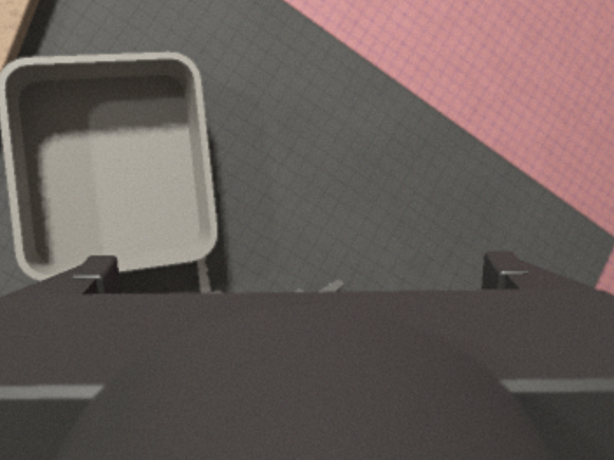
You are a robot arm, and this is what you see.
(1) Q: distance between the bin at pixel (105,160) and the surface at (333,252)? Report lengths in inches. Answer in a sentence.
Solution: distance from the bin at pixel (105,160) to the surface at (333,252) is roughly 6.4 in
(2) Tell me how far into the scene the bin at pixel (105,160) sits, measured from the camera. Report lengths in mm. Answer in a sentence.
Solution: In camera coordinates, the bin at pixel (105,160) has a depth of 371 mm.
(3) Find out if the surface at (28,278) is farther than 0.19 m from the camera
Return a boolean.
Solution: true
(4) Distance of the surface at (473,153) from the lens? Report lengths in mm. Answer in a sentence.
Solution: The surface at (473,153) appears at a camera distance of 454 mm.
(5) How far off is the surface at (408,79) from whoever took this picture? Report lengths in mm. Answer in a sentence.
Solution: The distance between the lens and the surface at (408,79) is 1293 mm.
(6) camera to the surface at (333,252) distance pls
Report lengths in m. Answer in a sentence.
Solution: From where the picture was taken, the surface at (333,252) is about 0.424 m away.
